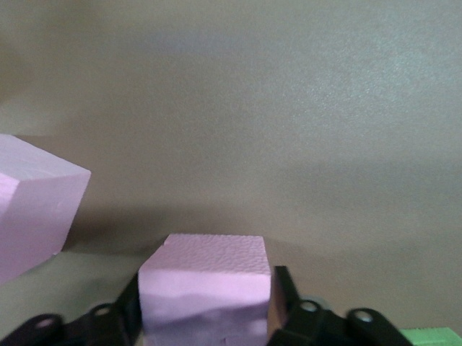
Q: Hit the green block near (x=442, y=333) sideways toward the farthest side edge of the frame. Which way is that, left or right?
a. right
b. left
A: b.
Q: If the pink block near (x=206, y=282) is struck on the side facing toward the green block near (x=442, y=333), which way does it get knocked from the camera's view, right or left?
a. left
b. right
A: a.
